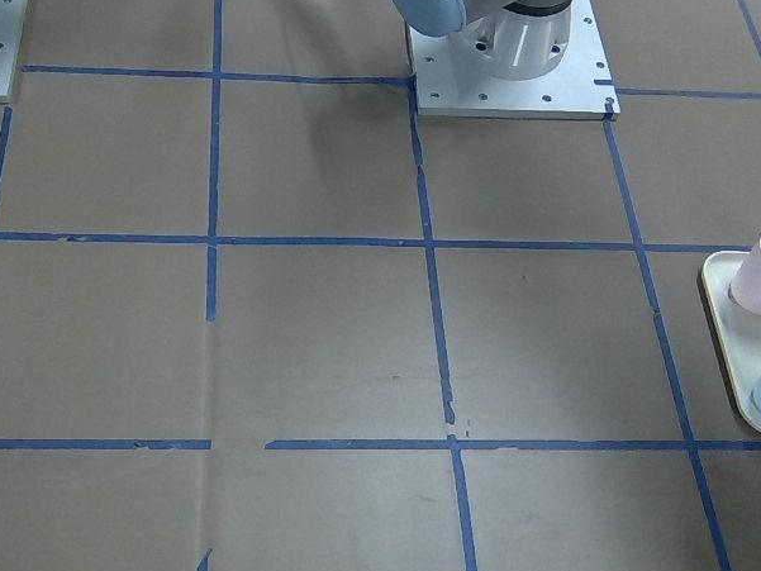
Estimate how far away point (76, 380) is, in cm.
88.2
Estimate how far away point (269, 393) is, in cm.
88.2
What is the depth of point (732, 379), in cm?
90.9
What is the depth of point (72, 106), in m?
1.052
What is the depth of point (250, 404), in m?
0.872
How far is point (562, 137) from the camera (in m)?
1.072
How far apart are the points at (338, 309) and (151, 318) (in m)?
0.197
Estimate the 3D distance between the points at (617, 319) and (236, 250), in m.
0.416
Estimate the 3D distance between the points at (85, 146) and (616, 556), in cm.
71.6
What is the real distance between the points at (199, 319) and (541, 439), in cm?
36.5
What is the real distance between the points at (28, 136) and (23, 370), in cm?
30.5
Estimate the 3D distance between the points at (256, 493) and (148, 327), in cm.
20.7
